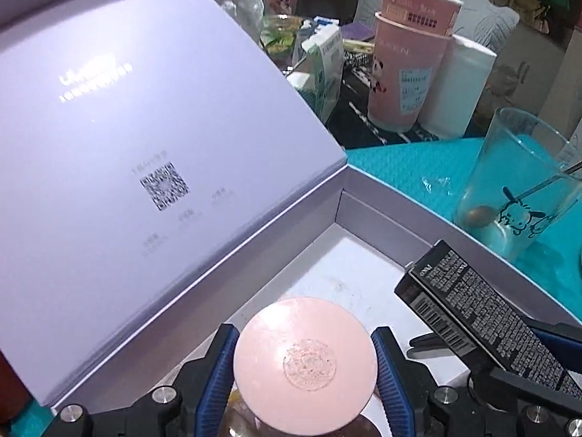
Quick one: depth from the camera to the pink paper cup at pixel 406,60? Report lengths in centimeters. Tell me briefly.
The depth is 28.0 cm.
